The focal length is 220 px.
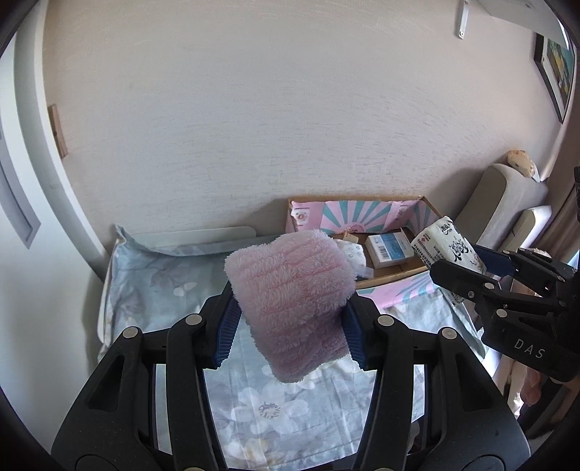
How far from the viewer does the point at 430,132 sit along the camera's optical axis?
330 mm

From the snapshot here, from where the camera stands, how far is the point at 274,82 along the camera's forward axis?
23.7 centimetres

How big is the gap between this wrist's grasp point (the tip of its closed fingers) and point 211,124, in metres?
0.241

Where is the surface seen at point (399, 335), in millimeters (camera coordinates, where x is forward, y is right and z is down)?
(68, 39, 38)

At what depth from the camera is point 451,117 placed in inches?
12.26

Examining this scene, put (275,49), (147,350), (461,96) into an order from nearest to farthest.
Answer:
(147,350) < (275,49) < (461,96)

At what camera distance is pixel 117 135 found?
0.217m

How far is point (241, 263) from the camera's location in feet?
0.348

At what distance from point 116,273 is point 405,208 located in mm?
608

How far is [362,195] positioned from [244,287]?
13.79 inches

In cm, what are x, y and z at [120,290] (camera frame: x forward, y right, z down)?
(30.5, -31.2, 10.8)

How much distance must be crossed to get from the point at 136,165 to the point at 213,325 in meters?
0.302

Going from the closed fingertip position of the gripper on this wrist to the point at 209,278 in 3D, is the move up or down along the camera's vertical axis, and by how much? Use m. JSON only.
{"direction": "down", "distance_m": 0.052}

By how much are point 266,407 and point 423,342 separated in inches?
11.07

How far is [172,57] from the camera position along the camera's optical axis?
0.175 meters

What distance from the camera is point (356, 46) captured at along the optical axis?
0.675 ft

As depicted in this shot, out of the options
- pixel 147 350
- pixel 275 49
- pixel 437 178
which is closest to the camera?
pixel 147 350

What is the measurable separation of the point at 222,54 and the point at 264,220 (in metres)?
0.280

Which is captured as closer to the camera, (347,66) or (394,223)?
(347,66)

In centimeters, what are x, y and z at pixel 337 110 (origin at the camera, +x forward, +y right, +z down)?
(27.2, 6.1, -16.5)

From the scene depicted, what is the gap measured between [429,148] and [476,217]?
0.946 ft

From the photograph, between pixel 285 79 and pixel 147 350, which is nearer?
pixel 147 350

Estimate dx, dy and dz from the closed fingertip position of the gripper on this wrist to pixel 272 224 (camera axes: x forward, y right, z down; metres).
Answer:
(0.276, -0.037, -0.046)

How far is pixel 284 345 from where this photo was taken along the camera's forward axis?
0.091 metres

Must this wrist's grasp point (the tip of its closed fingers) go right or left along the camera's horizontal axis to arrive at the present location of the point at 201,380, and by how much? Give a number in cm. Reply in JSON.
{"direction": "left", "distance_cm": 2.7}

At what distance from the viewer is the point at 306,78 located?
236mm
